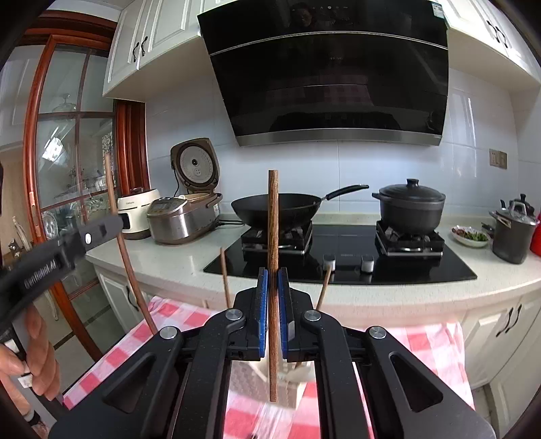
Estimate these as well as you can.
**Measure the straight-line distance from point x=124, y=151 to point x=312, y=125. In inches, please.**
Approx. 45.8in

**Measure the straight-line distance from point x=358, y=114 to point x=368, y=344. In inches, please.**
Approx. 31.6in

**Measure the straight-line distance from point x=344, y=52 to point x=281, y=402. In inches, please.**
Approx. 36.5in

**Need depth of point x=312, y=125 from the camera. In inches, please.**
Approx. 29.1in

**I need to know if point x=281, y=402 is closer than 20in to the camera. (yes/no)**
Yes

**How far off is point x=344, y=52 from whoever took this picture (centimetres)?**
Approx. 49.2cm

